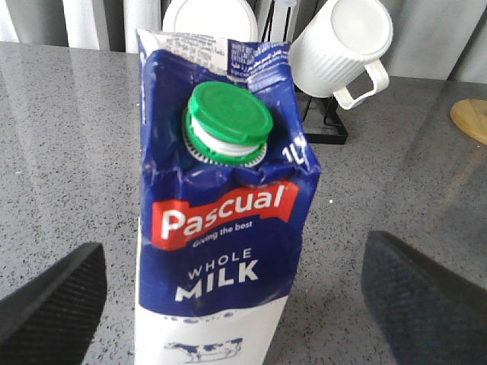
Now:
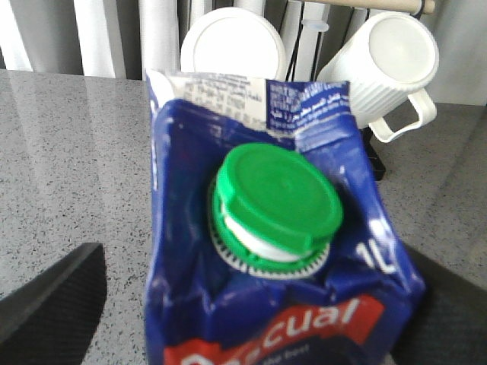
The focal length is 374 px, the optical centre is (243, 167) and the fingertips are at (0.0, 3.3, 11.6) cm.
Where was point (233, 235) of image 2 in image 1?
[198, 138]
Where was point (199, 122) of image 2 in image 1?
[177, 66]
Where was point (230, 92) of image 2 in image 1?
[200, 47]
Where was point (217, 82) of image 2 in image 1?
[190, 39]
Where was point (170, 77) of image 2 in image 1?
[155, 35]
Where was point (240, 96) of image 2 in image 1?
[208, 50]
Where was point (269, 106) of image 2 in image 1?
[230, 60]
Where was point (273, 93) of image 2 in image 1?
[233, 49]
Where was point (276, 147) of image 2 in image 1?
[231, 85]
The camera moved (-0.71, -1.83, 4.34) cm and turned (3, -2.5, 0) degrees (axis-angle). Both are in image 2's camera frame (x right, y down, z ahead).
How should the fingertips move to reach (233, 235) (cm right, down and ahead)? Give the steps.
In image 1: (198, 138)
Lens distortion: small
Without the rotation = (198, 138) rotated by (-3, 2.5, 0) degrees = (215, 158)
Shift in y = 158 - 235 = -77 px
Pixels from centre = 158 - 167 = -9 px
Depth = (focal length * move down - pixels from centre * move ahead) / shift = (374 * (-1.83) - (-9) * 4.34) / (-77) = (-684.42 - (-39.06)) / (-77) = -645.36 / (-77) = 8.4 cm
Right of the camera = (x - centre x) * depth / focal length = (233 - 243) * 8.4 / 374 = -0.2 cm
Down from the camera = (y - centre y) * depth / focal length = (235 - 167) * 8.4 / 374 = 1.5 cm
Offset = (right, down, depth) - fingertips = (-0.2, 1.5, 8.4) - (0.0, 3.3, 11.6) = (-0.2, -1.8, -3.2) cm
Would the fingertips close on that exact spot? no
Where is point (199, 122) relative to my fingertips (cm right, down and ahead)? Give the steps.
In image 1: (177, 66)
Lens distortion: small
Without the rotation = (177, 66) rotated by (-3, 2.5, 0) degrees = (194, 87)
Shift in y = 87 - 122 = -35 px
Pixels from centre = 87 - 167 = -80 px
Depth = (focal length * move down - pixels from centre * move ahead) / shift = (374 * (-1.83) - (-80) * 4.34) / (-35) = (-684.42 - (-347.2)) / (-35) = -337.22 / (-35) = 9.6 cm
Right of the camera = (x - centre x) * depth / focal length = (199 - 243) * 9.6 / 374 = -1.1 cm
Down from the camera = (y - centre y) * depth / focal length = (122 - 167) * 9.6 / 374 = -1.2 cm
Offset = (right, down, depth) - fingertips = (-1.1, -1.2, 9.6) - (0.0, 3.3, 11.6) = (-1.1, -4.5, -2.0) cm
Would the fingertips close on that exact spot? no
